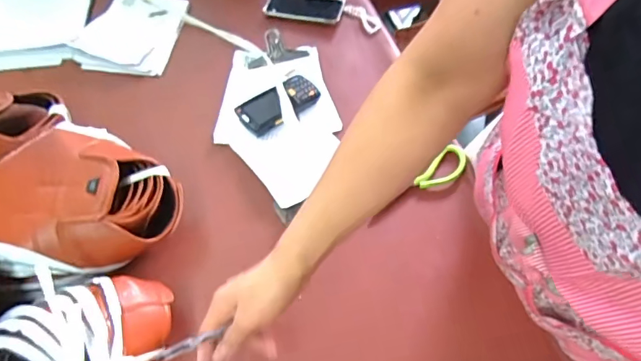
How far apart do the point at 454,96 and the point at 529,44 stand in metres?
0.101

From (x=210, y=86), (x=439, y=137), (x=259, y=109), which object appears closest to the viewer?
(x=439, y=137)

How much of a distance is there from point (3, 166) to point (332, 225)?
1.509 ft

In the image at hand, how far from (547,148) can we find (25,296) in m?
0.646

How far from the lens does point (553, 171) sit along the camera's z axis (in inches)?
9.38

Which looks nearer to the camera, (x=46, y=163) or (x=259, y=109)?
(x=46, y=163)

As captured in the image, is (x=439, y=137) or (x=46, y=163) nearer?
(x=439, y=137)

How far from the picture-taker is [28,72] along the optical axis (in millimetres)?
856

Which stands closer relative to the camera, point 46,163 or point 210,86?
point 46,163

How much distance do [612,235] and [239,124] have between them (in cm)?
62.5

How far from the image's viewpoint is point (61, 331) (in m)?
0.453

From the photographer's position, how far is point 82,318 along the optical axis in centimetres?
46.1

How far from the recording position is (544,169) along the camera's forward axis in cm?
24.7

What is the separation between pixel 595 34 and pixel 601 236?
0.328ft

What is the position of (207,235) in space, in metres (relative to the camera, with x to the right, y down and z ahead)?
(-0.168, 0.083, 0.655)

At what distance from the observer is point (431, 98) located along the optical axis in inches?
14.33

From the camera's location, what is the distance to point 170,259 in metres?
0.616

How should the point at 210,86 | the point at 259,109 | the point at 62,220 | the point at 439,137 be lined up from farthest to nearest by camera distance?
the point at 210,86, the point at 259,109, the point at 62,220, the point at 439,137

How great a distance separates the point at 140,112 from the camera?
816 millimetres

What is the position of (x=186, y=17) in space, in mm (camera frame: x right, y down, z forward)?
(-273, -333, 914)

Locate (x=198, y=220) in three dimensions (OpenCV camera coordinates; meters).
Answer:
(-0.184, 0.061, 0.666)

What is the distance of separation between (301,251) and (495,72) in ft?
0.752

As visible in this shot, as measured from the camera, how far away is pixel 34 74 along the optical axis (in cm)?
85.8
